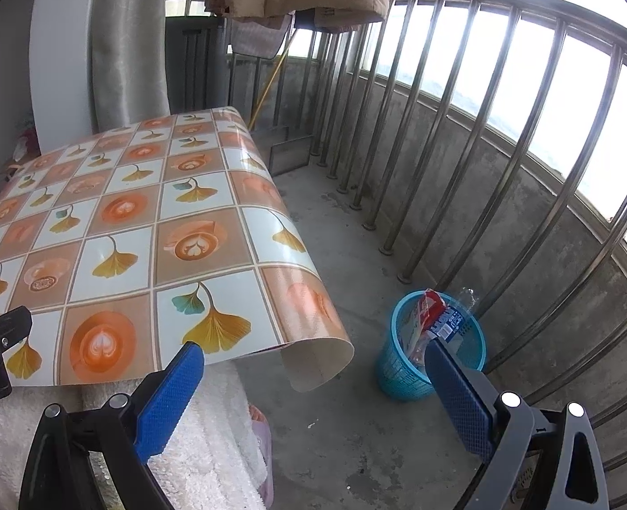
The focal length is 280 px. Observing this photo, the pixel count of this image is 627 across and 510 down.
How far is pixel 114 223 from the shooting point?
0.863ft

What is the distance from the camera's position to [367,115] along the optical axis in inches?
43.85

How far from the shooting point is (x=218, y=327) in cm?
19.1

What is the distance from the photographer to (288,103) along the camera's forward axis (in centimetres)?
160.9

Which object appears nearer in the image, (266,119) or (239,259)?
(239,259)

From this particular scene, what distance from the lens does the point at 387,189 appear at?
1.15 meters

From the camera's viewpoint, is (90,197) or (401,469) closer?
(90,197)

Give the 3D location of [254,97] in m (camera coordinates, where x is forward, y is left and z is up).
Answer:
(1.489, 0.367, 0.990)

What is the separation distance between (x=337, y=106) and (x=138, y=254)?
1.40m

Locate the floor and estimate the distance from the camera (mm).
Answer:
[360, 441], 544 mm

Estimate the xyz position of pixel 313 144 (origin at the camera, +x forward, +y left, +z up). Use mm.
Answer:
(1616, 0, 688)

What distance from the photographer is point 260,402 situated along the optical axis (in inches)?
23.13

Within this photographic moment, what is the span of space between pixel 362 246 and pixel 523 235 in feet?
2.01

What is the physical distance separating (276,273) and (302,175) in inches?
50.13

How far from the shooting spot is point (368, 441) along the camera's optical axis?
1.792ft

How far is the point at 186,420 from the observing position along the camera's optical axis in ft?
0.52

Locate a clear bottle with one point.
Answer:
[458, 314]

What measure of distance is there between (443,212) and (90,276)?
84.7 cm

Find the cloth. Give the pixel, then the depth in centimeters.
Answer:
(315, 361), 31.2 centimeters

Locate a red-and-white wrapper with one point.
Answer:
(431, 308)
